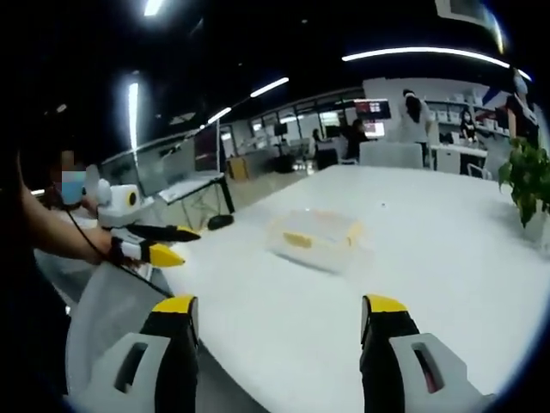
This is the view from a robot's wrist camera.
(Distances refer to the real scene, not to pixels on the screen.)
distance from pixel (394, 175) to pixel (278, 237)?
The distance from pixel (394, 175) to pixel (278, 237) is 2.6ft.
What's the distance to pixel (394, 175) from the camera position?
In camera coordinates, pixel (394, 175) has a depth of 2.6ft.
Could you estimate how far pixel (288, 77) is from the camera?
The camera's distance to pixel (288, 77) comes out to 13.0ft.
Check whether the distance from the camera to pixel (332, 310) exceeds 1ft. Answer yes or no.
No.
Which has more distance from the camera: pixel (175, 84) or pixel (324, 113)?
Of pixel (324, 113) and pixel (175, 84), the more distant from the viewpoint is pixel (324, 113).
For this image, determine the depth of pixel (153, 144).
The depth at pixel (153, 144) is 14.5ft.
